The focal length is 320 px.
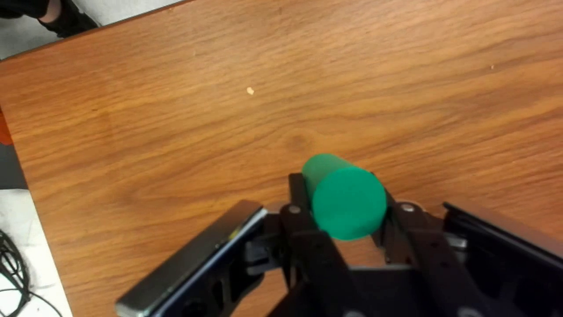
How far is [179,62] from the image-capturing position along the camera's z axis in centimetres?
23.5

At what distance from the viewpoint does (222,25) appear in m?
0.230

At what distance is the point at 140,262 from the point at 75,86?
143 millimetres

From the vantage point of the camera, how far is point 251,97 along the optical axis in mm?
234

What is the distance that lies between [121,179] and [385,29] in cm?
22.2

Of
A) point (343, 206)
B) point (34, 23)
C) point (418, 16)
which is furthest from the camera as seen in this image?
point (34, 23)

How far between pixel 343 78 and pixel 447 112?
0.076m

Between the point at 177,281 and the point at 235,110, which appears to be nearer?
the point at 177,281

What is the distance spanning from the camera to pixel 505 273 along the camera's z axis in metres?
0.103

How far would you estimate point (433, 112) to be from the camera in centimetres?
22.6

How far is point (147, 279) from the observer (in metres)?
0.089

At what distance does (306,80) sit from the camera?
230mm

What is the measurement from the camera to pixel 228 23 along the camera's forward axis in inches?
9.04

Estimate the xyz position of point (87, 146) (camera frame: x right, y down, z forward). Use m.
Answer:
(-0.148, -0.010, 0.245)

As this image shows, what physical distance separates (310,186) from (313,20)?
137mm

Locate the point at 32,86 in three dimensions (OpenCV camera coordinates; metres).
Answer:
(-0.188, -0.055, 0.244)

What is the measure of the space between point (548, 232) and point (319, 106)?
186mm

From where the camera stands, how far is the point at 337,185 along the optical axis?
0.433 feet

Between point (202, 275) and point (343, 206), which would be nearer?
point (202, 275)

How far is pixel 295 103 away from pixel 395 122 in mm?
72

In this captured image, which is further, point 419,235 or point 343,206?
point 343,206

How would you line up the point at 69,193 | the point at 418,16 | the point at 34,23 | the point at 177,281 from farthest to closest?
1. the point at 34,23
2. the point at 69,193
3. the point at 418,16
4. the point at 177,281

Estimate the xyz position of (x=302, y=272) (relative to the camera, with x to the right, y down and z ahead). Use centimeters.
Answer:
(0.6, 3.1, 8.9)
